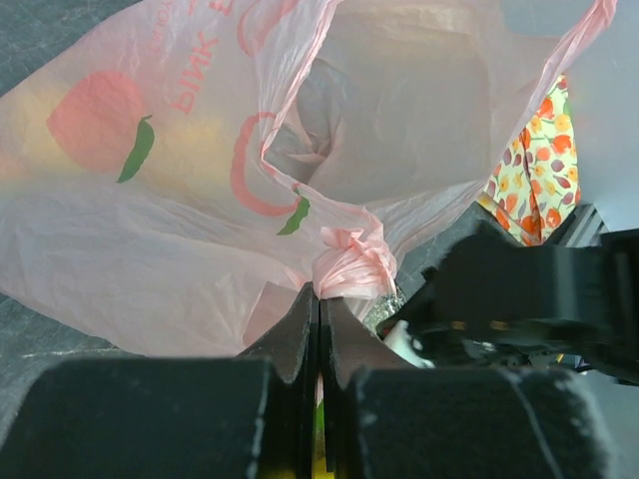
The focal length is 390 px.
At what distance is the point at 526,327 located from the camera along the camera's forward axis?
18.4cm

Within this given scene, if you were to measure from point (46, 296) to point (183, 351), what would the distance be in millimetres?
108

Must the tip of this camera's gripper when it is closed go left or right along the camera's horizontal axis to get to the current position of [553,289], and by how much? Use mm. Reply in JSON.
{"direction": "right", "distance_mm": 104}

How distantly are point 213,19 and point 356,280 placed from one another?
22.3cm

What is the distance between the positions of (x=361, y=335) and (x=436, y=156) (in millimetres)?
289

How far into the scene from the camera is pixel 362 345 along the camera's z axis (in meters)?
0.088

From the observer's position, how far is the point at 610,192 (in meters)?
0.712

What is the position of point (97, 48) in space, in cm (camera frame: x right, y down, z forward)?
(-15.7, -13.3, 26.7)

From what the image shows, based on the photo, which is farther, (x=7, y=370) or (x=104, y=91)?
(x=7, y=370)

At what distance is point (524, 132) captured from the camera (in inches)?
24.45

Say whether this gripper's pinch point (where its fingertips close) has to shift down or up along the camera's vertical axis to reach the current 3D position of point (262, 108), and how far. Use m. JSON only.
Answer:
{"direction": "up", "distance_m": 0.101}

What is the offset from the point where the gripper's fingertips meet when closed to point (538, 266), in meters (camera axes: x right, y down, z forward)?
(0.099, -0.007, 0.029)

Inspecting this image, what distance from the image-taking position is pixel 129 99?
0.268 metres

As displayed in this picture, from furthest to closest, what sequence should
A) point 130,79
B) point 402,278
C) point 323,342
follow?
point 402,278, point 130,79, point 323,342

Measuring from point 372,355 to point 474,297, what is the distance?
133mm

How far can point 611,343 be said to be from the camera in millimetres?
194

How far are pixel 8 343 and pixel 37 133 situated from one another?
0.160 meters

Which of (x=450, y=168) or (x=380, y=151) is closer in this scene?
(x=450, y=168)

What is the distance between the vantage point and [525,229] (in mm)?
613

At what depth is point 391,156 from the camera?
0.388 meters

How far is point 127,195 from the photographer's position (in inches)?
11.16

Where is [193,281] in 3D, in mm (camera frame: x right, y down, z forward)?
(-95, 30, 283)

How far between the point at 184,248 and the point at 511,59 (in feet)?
0.949

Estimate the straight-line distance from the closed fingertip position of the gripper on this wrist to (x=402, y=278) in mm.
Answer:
355

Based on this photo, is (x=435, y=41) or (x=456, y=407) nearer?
(x=456, y=407)

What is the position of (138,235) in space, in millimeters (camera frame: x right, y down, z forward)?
(-138, -4, 288)

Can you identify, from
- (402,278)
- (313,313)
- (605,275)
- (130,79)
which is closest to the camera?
(313,313)
